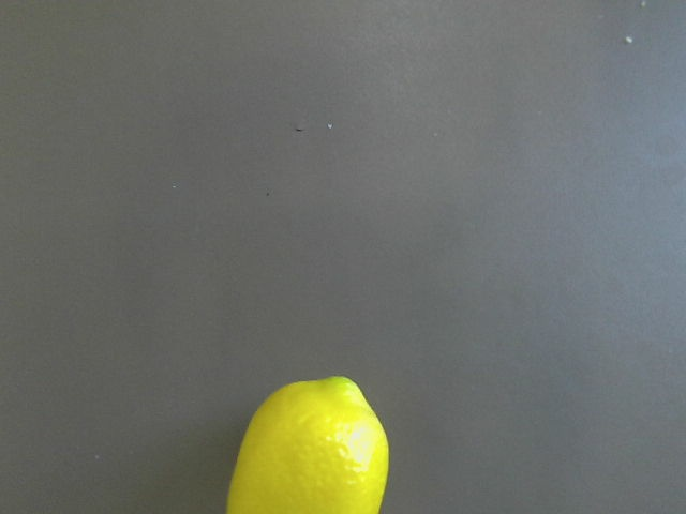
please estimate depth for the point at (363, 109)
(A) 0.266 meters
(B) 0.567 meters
(A)
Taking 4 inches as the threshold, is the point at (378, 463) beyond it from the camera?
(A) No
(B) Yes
(B)
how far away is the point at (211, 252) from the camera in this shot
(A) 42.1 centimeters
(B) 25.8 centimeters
(B)
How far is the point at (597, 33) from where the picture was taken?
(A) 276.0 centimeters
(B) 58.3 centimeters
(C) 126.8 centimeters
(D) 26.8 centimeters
(D)
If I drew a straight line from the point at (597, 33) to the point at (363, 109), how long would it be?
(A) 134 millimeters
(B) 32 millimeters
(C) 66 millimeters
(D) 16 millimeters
(A)
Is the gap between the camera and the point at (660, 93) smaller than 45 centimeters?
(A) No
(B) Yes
(B)
